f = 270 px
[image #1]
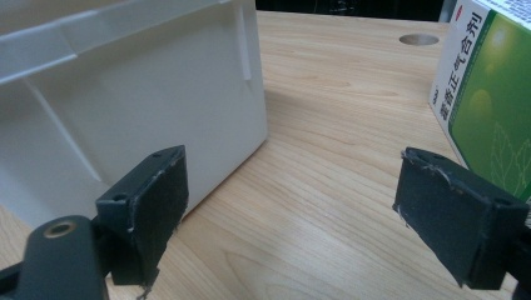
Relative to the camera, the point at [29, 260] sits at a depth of 5.1 centimetres.
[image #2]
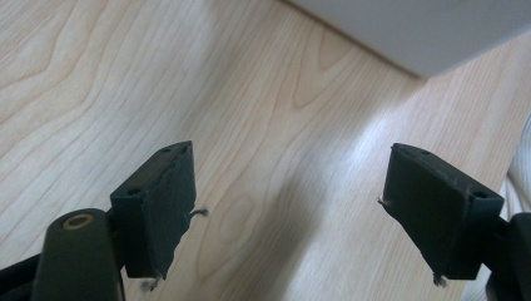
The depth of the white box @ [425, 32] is 12.7 centimetres.
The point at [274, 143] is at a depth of 14.3 centimetres.
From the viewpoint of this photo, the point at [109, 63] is 13.9 centimetres away.
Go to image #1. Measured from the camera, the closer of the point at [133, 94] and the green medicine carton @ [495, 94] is the point at [133, 94].
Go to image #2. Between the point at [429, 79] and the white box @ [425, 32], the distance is 4.4 centimetres.
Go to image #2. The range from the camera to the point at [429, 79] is 16.2 centimetres.
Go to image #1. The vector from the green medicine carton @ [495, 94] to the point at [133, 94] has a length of 18.9 centimetres.
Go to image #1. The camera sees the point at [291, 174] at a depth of 20.1 centimetres.
